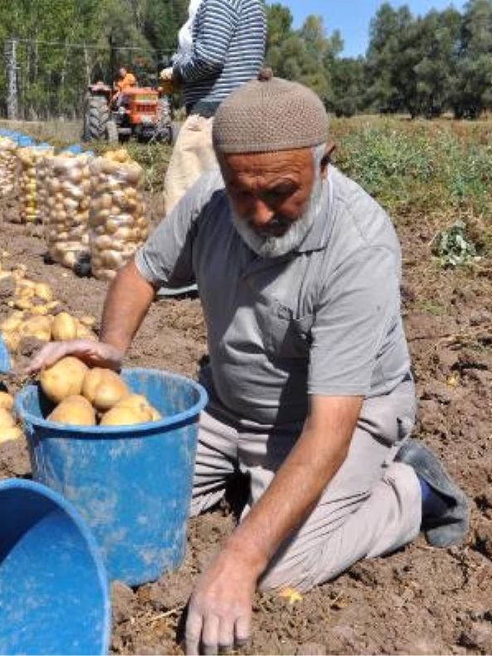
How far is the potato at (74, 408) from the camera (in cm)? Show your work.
Opposite edges: (48, 416), (96, 416)
Real span ≈ 13.2 cm
Span in pixels = 96 − 48 = 48 px
Focal length ≈ 820 px
Depth = focal length × real span ÷ span in pixels = 820 × 13.2 ÷ 48 = 225.5 cm
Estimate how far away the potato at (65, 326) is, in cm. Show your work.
Opposite edges: (64, 312), (64, 340)
Real span ≈ 12.2 cm
Span in pixels = 340 − 312 = 28 px
Depth = focal length × real span ÷ span in pixels = 820 × 12.2 ÷ 28 = 357.3 cm
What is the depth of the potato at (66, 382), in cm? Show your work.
Opposite edges: (40, 386), (88, 367)
Real span ≈ 14.7 cm
Span in pixels = √((88 − 40)² + (386 − 367)²) = 52 px
Depth = focal length × real span ÷ span in pixels = 820 × 14.7 ÷ 52 = 231.8 cm
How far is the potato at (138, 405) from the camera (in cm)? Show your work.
Opposite edges: (116, 403), (157, 413)
Real span ≈ 11.8 cm
Span in pixels = √((157 − 116)² + (413 − 403)²) = 42 px
Depth = focal length × real span ÷ span in pixels = 820 × 11.8 ÷ 42 = 230.4 cm
